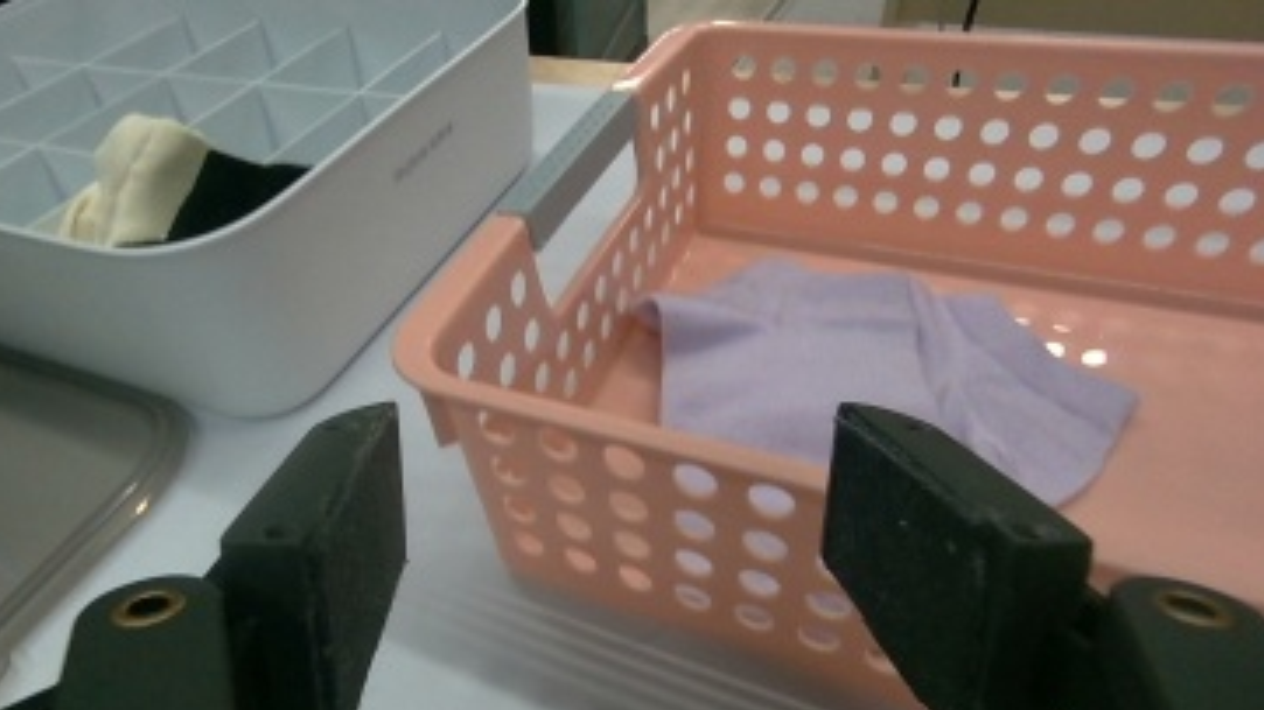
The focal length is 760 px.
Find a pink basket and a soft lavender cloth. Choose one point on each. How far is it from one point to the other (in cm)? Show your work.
Pink basket: at (1059, 173), depth ≈ 26.2 cm
Soft lavender cloth: at (796, 341), depth ≈ 25.1 cm
Offset in the image plane ≈ 11.2 cm
Depth offset = 26.2 − 25.1 = 1.1 cm
Straight-line distance = √(offset in the image plane² + depth offset²) = √(11.2² + 1.1²) = 11.3 cm
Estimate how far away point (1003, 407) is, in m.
0.23
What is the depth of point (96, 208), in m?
0.28
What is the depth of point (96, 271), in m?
0.23
